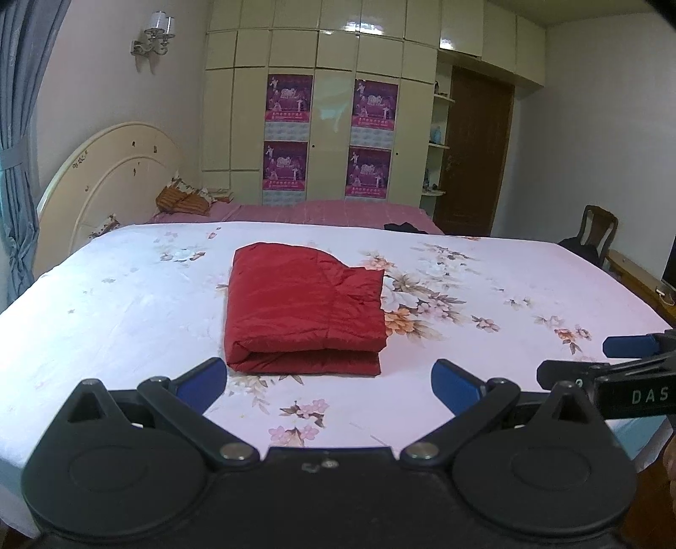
- Which is at a greater distance from the camera, pixel (440, 161) or pixel (187, 129)?
= pixel (440, 161)
- Which is further into the scene, pixel (540, 333) or pixel (363, 82)?
= pixel (363, 82)
- For this image, determine the depth of pixel (194, 105). Report lengths in metres. Leave out the unit.
= 2.15
- What is the distance between pixel (440, 161) and pixel (317, 129), measured point to point? Report lengths in metres. Leave out the unit.
= 1.38
